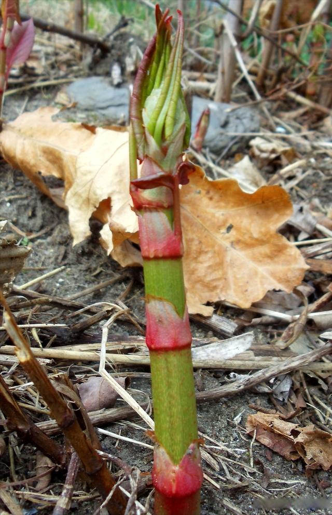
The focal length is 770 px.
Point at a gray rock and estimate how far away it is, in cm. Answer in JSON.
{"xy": [224, 125], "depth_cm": 64.9}
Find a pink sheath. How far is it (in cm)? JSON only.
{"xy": [178, 473], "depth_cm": 26.6}
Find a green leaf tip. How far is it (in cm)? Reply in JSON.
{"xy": [160, 93], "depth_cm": 25.8}
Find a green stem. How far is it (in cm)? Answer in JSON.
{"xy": [174, 400], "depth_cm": 26.6}
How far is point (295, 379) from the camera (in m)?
0.377
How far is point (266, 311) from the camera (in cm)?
42.3
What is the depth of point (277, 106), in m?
0.752
